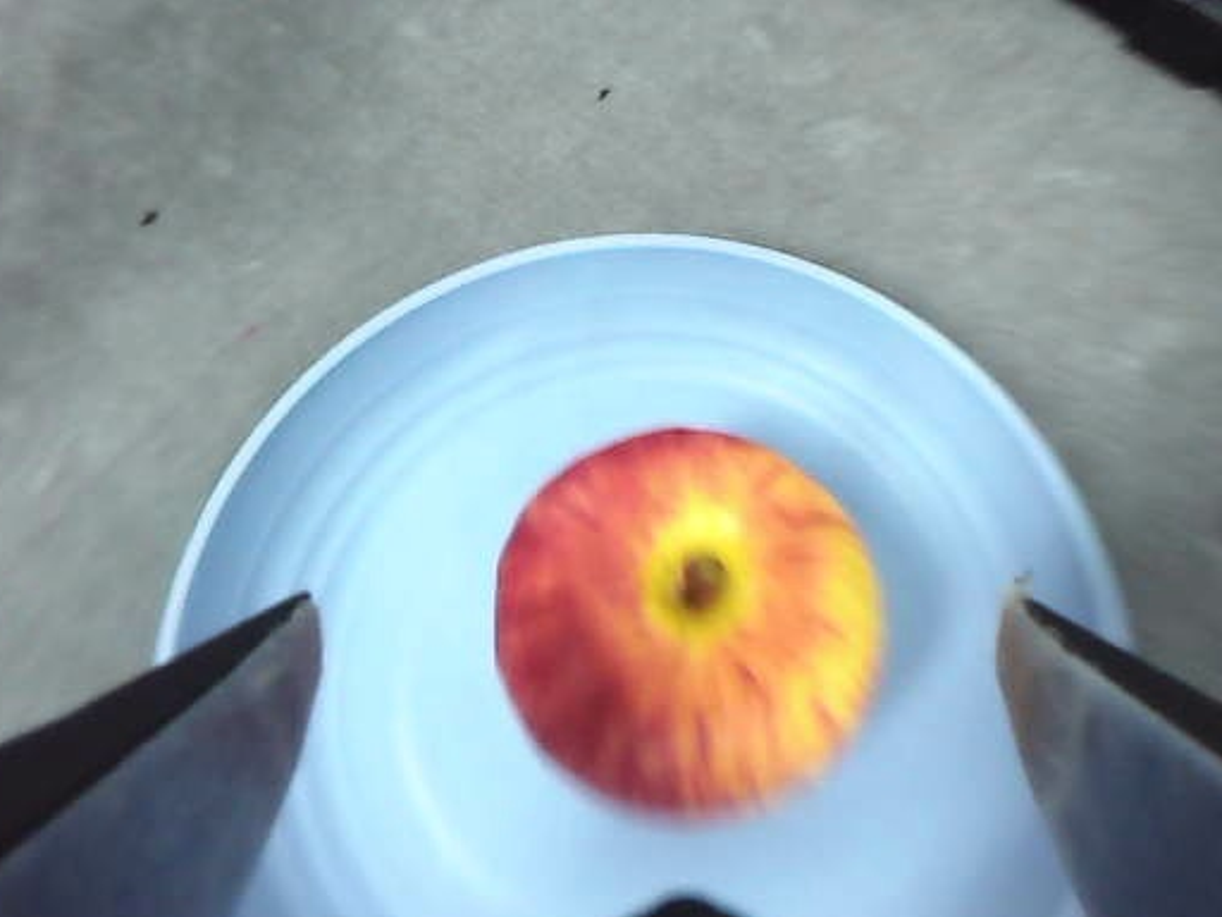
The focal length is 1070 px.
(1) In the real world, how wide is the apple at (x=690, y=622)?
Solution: 6.8 cm.
